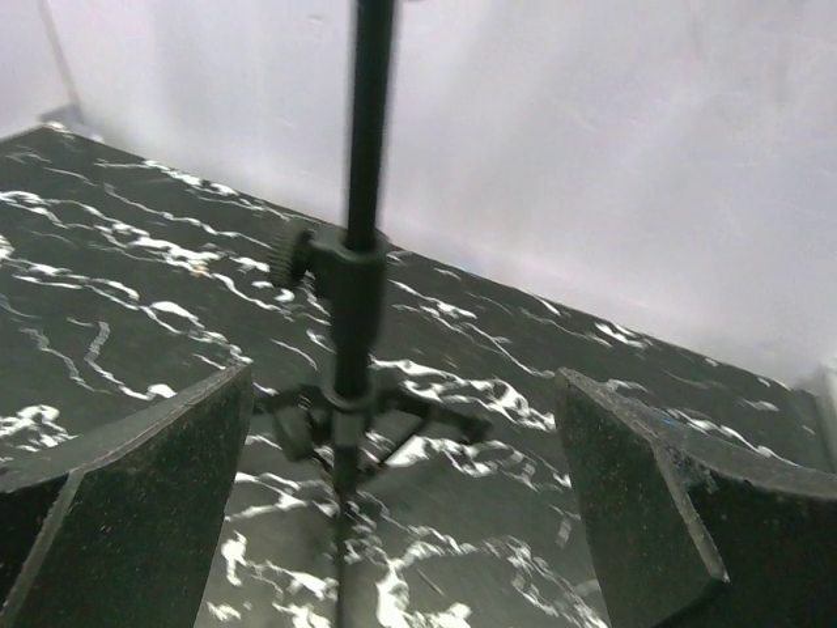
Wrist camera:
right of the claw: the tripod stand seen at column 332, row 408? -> no
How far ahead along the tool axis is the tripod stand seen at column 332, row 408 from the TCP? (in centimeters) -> 1.7 cm
